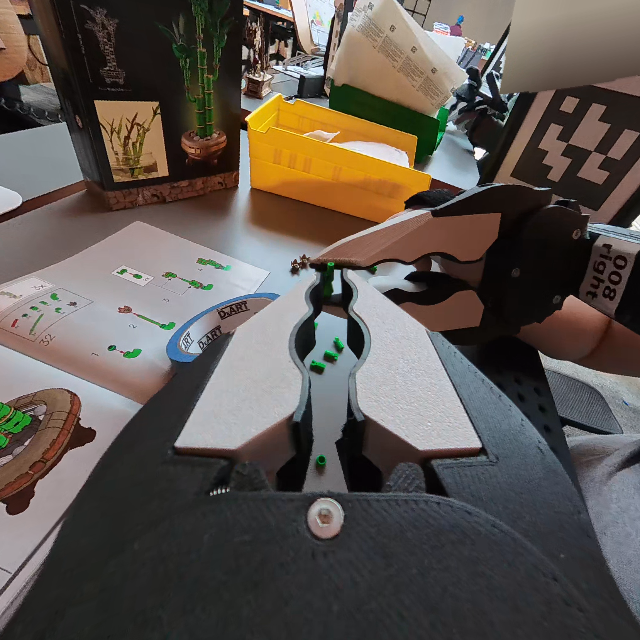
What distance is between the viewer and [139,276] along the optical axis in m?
0.326

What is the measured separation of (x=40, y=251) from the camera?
0.320m

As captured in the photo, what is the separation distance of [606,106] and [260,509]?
654mm

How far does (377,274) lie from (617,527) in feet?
1.049

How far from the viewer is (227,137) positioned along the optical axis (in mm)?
433

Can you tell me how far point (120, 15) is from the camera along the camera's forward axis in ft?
0.920

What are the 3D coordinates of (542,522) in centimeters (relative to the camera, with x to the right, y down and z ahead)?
(3.8, 3.4, 5.3)

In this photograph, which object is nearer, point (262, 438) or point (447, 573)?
point (447, 573)

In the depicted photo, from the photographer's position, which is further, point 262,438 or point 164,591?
point 262,438

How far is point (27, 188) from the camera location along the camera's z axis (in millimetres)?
381

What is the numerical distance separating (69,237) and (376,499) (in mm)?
415

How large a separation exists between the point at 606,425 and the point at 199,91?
28.82 inches

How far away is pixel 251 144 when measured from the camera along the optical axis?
44.8 centimetres

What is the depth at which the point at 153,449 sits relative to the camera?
68 millimetres

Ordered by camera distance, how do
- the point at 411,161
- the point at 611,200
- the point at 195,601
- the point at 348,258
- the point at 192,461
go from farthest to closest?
the point at 411,161 > the point at 611,200 > the point at 348,258 > the point at 192,461 > the point at 195,601

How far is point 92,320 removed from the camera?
0.271 m

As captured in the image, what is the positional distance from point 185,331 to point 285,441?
0.211 meters

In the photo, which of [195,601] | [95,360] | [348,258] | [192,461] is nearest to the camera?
[195,601]

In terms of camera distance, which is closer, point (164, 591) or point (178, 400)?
point (164, 591)

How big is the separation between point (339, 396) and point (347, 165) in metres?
0.342

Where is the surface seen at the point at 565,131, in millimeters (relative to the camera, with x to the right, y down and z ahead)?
(391, -301, 456)

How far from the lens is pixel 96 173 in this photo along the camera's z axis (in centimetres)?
35.8

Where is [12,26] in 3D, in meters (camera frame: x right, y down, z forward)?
(-0.284, -0.273, 0.286)
